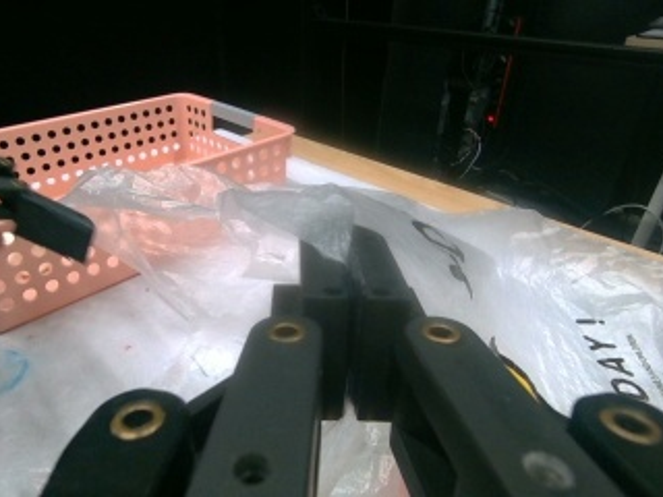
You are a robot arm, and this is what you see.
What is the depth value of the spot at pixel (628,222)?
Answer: approx. 1.530 meters
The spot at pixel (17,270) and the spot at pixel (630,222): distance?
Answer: approx. 1.711 meters
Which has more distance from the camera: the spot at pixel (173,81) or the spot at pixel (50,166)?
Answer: the spot at pixel (173,81)
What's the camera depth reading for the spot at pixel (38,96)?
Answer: approx. 0.848 meters
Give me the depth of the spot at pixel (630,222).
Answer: approx. 1.521 meters
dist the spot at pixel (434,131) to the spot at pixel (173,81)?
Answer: approx. 0.968 meters
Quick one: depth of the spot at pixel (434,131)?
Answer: approx. 1.693 meters
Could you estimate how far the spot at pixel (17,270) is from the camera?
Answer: approx. 0.282 meters
